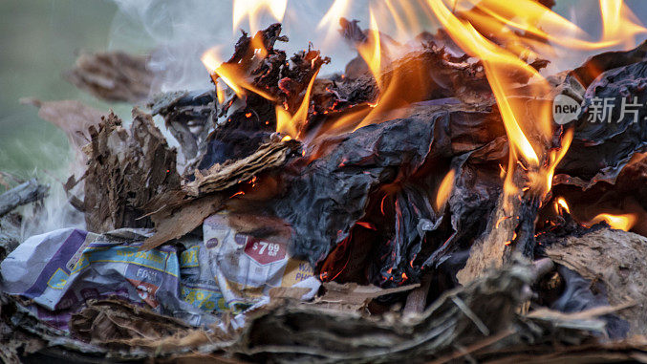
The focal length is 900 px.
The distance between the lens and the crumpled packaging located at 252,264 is 49.3 cm.
